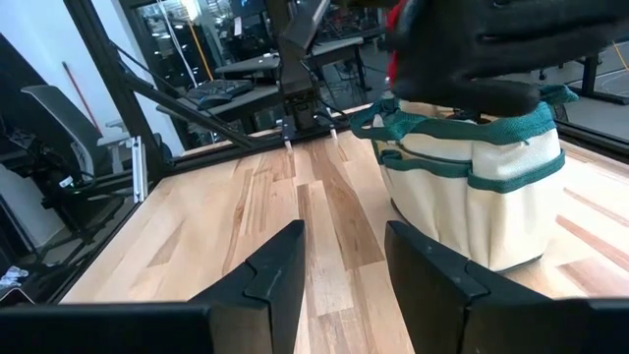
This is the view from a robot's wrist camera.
Q1. Which is farther out, point [338, 243] or the green loop handle seen at [393, 133]? Answer in a sentence.
A1. When point [338, 243] and the green loop handle seen at [393, 133] are compared by camera distance, the farther is point [338, 243].

Q2. What's the camera depth reading for point [242, 48]? Answer in a sentence.
A2. The range from the camera to point [242, 48] is 3.00 m.

Q3. What's the depth of point [182, 35] in this frame? Answer in a sentence.
A3. The distance between the lens and point [182, 35] is 2.79 m.

Q4. What is the depth value of point [126, 35]? Answer in a sentence.
A4. In this image, the depth of point [126, 35] is roughly 2.39 m.

Q5. In this image, is point [267, 203] over 0.2 m away from the camera?
A5. yep

Q6. Based on this photo, what's the distance between point [126, 35] and the green loop handle seen at [393, 133]? Answer in a sentence.
A6. The estimated distance from the green loop handle seen at [393, 133] to point [126, 35] is 2.83 m.

Q7. Length of the straight line joining point [182, 35] and point [267, 203]? Tell me briefly.
A7. Straight-line distance, point [182, 35] to point [267, 203]: 2.86 m.

